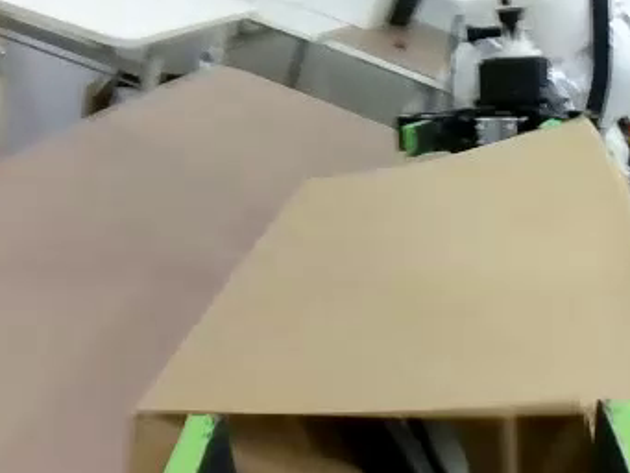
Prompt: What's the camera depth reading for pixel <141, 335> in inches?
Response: approximately 14.9 in

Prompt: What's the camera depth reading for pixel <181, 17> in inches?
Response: approximately 44.2 in

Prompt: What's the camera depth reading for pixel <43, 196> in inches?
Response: approximately 18.5 in

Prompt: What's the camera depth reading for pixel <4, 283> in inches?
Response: approximately 14.7 in

